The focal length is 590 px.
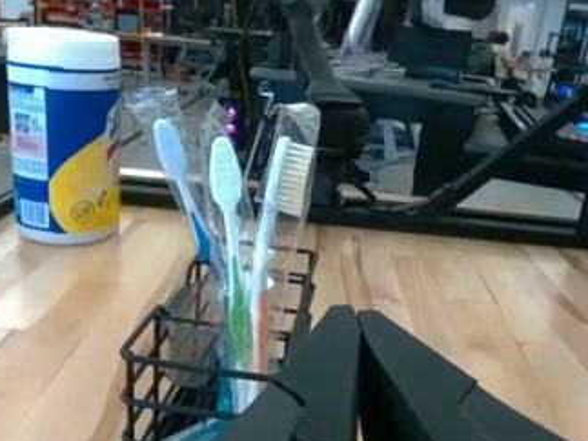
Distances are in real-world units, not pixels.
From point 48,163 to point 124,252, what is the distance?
0.114 meters

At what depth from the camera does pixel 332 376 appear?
0.076 meters

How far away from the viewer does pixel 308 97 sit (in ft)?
2.298

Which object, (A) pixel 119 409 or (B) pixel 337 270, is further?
(B) pixel 337 270

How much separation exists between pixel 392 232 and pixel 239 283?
49.6 centimetres

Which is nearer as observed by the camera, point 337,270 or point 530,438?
point 530,438

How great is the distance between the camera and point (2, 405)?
364 millimetres

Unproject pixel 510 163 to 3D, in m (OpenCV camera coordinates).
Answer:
(0.276, -0.073, 0.747)

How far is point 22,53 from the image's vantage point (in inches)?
21.81

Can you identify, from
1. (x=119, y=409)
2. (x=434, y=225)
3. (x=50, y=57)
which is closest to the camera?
(x=119, y=409)

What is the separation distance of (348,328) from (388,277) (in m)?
0.521

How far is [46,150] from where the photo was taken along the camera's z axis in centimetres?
57.9

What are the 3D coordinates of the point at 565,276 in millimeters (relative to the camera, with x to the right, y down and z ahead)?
(307, 63, 659)

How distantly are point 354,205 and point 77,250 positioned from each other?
362 mm

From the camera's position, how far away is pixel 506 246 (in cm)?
73.5

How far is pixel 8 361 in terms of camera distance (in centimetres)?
40.6

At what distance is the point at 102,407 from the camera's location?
37.1cm

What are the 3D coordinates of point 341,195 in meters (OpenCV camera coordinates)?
(0.062, -0.032, 0.769)

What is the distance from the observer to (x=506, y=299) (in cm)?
58.5

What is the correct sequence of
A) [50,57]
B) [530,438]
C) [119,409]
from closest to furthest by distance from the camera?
[530,438]
[119,409]
[50,57]

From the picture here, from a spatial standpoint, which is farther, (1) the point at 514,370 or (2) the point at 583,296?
(2) the point at 583,296

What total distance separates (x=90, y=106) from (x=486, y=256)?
0.471 m

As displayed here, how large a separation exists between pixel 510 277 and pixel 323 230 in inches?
8.88
